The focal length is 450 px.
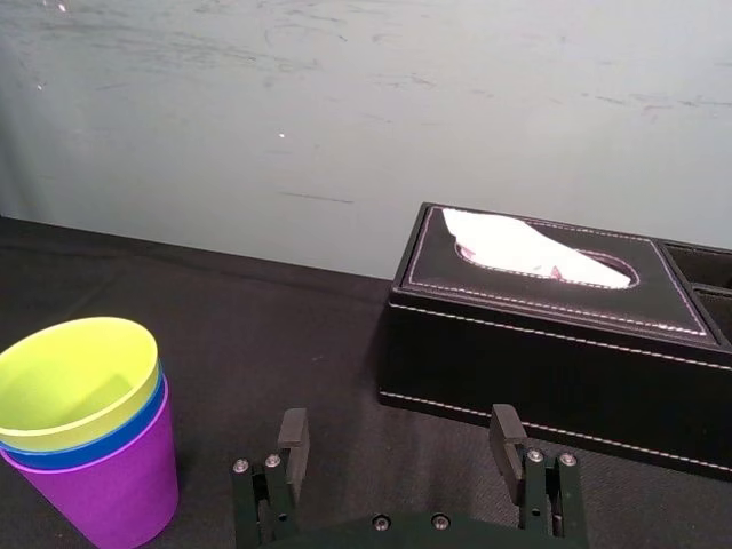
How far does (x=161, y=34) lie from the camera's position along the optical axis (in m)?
0.608

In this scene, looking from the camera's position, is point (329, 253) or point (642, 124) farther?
point (329, 253)

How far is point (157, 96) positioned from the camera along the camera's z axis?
65.7 centimetres

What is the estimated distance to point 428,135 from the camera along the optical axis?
0.599m

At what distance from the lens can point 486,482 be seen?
26.2 cm

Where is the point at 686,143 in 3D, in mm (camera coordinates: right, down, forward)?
(378, -165, 533)

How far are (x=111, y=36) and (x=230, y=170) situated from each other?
237 mm

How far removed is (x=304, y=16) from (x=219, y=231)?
36.6 centimetres

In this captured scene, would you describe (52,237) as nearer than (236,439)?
No

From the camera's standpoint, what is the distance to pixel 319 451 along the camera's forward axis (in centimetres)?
27.2

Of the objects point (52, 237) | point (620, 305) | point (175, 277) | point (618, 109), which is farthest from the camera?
point (618, 109)

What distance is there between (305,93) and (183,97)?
190 mm

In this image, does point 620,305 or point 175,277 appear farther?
point 175,277

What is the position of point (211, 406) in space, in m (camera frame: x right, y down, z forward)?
(-0.104, 0.082, 0.294)

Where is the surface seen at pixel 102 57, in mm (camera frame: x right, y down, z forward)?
(-388, -324, 645)

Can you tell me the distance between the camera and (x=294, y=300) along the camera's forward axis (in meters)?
0.396

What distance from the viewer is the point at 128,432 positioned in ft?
0.574

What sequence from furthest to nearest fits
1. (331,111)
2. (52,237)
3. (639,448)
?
(331,111) → (52,237) → (639,448)

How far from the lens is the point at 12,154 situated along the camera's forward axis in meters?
0.773

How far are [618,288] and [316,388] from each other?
0.667 ft

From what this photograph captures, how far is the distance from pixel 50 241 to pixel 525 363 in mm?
464

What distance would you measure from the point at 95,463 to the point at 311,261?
1.945 ft

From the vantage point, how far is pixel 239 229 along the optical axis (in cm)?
75.1
